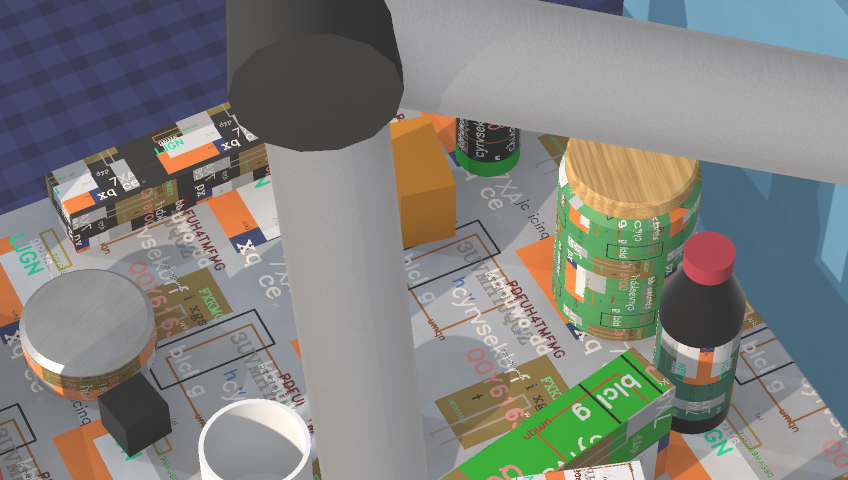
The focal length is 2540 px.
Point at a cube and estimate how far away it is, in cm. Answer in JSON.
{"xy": [134, 414], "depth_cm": 155.6}
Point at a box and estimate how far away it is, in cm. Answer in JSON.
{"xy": [155, 176], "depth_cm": 167.0}
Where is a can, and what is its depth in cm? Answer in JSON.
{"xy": [87, 333], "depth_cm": 159.1}
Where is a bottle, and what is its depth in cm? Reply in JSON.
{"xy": [701, 332], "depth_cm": 150.3}
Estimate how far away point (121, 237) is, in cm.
168.5
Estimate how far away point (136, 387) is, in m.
1.569
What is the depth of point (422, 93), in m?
0.860
